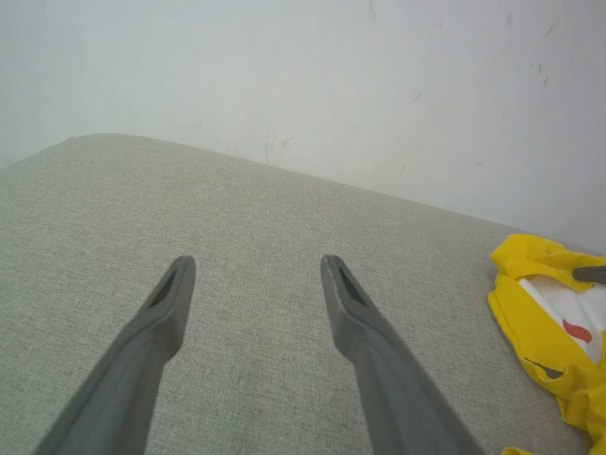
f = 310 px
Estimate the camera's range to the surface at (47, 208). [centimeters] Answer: That's 26.0 cm.
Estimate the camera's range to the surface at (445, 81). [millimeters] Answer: Somewhere near 515 mm.
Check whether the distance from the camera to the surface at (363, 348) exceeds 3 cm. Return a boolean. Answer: True
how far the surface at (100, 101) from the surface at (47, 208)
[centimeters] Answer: Close to 42.6 cm.
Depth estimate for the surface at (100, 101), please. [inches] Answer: Approximately 22.5 in.
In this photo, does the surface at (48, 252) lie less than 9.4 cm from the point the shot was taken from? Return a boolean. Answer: False
